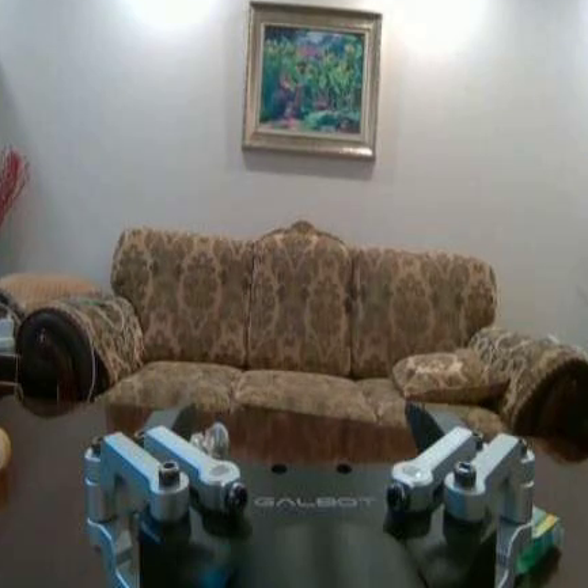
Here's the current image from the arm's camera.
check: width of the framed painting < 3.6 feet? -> yes
